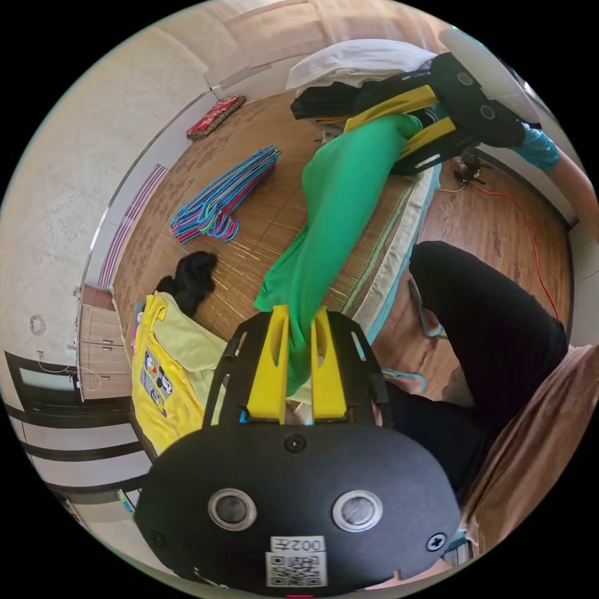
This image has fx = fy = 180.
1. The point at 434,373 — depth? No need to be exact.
29 inches
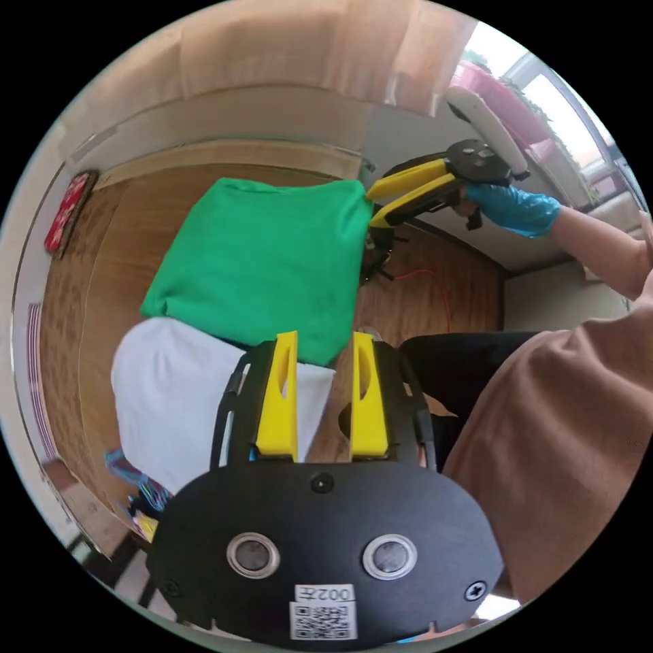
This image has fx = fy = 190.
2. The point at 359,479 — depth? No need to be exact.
2 inches
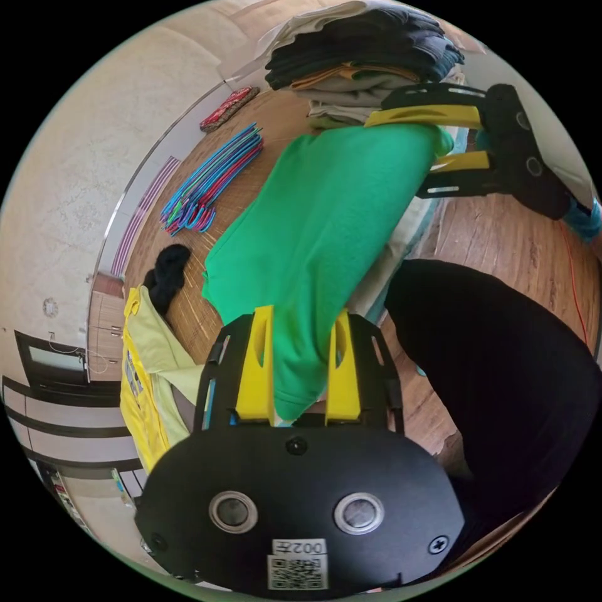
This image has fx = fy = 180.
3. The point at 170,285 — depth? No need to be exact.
16 inches
